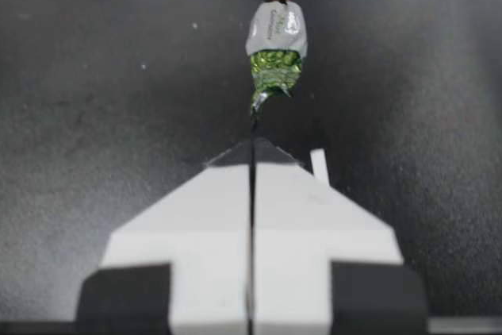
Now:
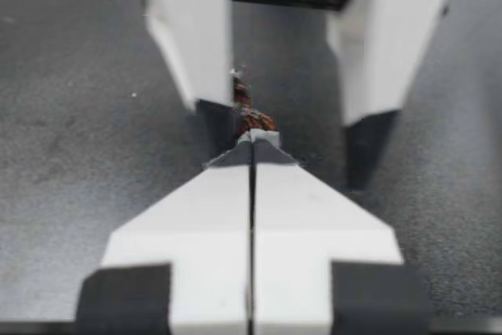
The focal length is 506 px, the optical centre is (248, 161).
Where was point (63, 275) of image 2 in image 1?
[99, 231]
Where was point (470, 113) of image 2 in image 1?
[460, 38]
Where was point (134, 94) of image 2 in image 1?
[144, 66]
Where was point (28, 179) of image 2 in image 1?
[58, 153]
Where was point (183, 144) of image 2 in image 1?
[194, 104]
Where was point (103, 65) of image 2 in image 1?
[113, 44]
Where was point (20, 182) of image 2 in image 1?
[51, 156]
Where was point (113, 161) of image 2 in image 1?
[132, 127]
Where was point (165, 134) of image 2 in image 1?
[176, 97]
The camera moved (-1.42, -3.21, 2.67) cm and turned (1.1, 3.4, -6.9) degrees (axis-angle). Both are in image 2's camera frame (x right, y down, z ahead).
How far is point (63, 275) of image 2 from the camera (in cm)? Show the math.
Match in image 1: (99, 231)
Lens distortion: small
Corrected for the turn = (99, 231) rotated by (-1.1, -3.4, 6.9) degrees = (57, 222)
Disparity in y = 222 - 275 = -53 px
Pixels from centre = 222 - 161 = 61 px
Depth = (focal length × move down - pixels from centre × move ahead) / disparity = (506 × (-3.21) - 61 × 2.67) / (-53) = (-1624.26 - 162.87) / (-53) = -1787.13 / (-53) = 33.7 cm
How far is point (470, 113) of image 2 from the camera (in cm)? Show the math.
Match in image 1: (460, 38)
Lens distortion: small
Corrected for the turn = (460, 38) rotated by (-1.1, -3.4, 6.9) degrees = (437, 75)
Disparity in y = 75 - 113 = -38 px
Pixels from centre = 75 - 161 = -86 px
Depth = (focal length × move down - pixels from centre × move ahead) / disparity = (506 × (-3.21) - (-86) × 2.67) / (-38) = (-1624.26 - (-229.62)) / (-38) = -1394.64 / (-38) = 36.7 cm
